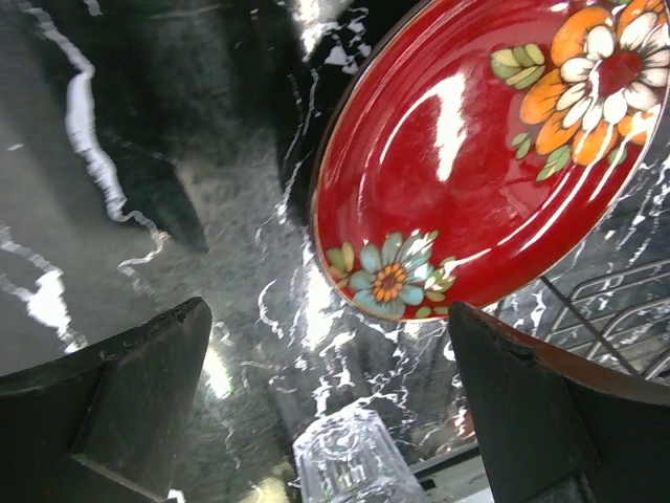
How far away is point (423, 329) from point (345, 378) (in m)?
0.06

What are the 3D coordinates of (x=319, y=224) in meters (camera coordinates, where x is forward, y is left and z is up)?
(0.148, 0.006, 0.011)

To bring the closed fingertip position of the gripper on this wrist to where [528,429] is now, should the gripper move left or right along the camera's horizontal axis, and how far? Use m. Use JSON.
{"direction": "right", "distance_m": 0.045}

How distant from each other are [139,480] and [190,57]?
0.371ft

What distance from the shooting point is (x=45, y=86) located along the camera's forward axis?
111mm

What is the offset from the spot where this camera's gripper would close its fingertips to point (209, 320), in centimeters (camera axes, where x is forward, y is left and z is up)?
(0.0, 4.4, -0.4)

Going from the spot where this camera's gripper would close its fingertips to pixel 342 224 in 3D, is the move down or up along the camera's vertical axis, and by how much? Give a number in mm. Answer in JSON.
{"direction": "up", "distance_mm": 31}

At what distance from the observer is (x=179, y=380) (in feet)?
0.39

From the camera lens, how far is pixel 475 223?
193mm

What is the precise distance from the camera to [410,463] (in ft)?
1.28

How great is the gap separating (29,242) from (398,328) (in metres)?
0.18

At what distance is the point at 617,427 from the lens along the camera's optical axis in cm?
6.4

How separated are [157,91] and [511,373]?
12.6 cm

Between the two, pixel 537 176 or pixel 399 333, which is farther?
pixel 399 333

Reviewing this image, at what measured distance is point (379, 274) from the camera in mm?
187

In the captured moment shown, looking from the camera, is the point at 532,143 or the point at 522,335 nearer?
the point at 522,335

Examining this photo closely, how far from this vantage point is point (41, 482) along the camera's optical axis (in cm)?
6.5

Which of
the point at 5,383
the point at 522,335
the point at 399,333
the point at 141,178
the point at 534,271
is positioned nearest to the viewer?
the point at 5,383

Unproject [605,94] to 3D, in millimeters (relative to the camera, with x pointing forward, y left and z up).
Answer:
(167, -111, 66)

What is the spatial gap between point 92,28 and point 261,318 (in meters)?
0.13

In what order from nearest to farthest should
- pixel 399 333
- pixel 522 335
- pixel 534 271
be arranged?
pixel 522 335, pixel 534 271, pixel 399 333

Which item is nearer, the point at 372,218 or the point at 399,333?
the point at 372,218

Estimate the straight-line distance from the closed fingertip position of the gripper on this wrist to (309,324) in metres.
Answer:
0.06

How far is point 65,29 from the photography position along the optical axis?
10.5 cm

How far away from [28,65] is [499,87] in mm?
150

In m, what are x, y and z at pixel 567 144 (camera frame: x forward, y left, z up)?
(0.180, -0.103, 0.049)

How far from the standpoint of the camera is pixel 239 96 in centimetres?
13.0
